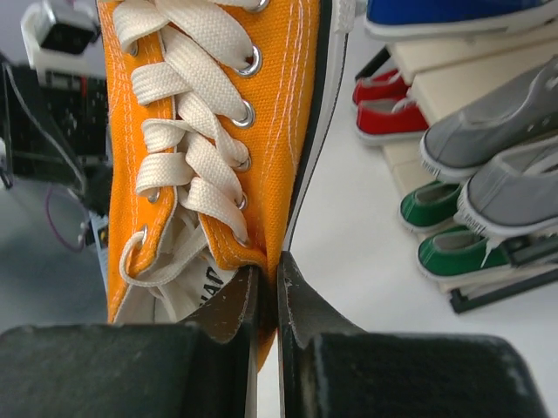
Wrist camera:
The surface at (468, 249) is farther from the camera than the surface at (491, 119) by 137 mm.
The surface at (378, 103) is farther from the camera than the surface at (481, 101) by 250 mm.
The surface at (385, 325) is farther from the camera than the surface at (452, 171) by 183 mm.
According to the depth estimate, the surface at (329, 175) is 653 mm from the camera.
